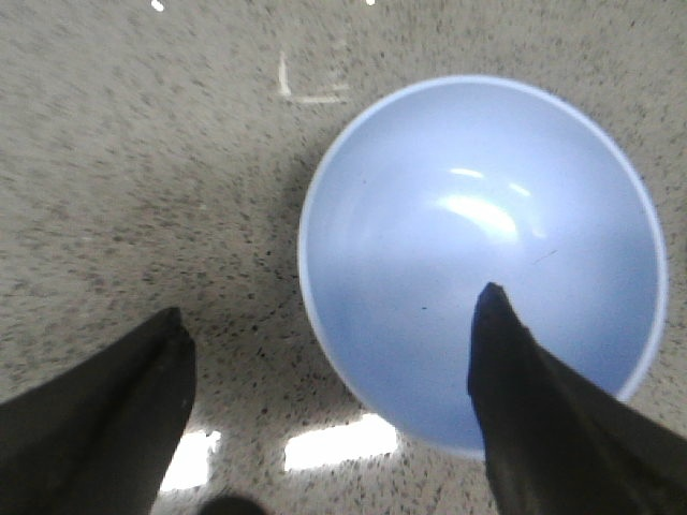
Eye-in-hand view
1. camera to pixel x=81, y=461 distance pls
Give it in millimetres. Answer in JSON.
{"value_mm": 66}
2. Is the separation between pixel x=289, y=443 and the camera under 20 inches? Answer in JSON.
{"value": true}
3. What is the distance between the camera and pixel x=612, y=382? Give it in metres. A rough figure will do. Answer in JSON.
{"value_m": 0.19}
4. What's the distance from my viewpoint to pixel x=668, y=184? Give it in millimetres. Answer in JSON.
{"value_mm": 266}
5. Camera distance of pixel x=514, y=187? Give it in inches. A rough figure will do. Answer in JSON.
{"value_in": 9}
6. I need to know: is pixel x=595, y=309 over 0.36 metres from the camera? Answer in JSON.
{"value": false}
